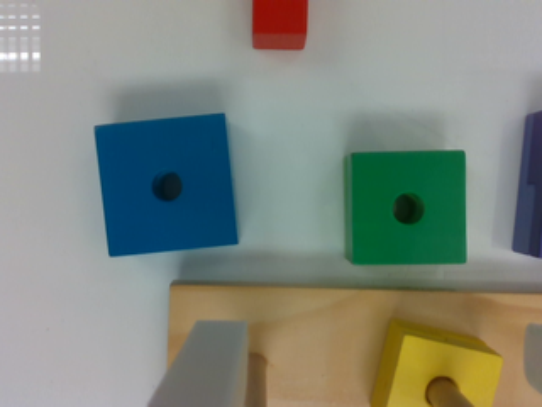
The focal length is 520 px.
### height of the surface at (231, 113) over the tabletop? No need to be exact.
roughly 0in

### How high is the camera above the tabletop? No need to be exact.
roughly 12in

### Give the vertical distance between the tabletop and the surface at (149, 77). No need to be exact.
roughly 0in

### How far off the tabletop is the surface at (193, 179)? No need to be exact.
roughly 1in

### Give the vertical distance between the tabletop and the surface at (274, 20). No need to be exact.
roughly 1in

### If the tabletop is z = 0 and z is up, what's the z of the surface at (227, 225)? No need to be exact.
roughly 1in

